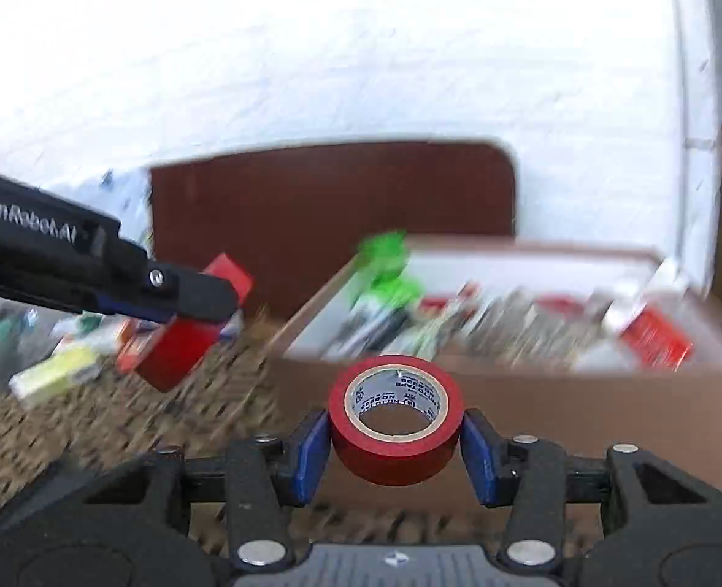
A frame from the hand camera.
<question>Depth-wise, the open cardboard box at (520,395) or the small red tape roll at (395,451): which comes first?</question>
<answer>The small red tape roll.</answer>
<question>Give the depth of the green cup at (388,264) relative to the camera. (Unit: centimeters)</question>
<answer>41.1 centimeters.</answer>
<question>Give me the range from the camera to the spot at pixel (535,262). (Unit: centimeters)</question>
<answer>44.6 centimeters.</answer>
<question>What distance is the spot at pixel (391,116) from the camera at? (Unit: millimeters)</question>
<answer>511 millimeters.</answer>
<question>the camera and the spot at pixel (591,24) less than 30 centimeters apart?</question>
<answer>No.</answer>
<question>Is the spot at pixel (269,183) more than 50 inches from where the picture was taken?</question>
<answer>No.</answer>
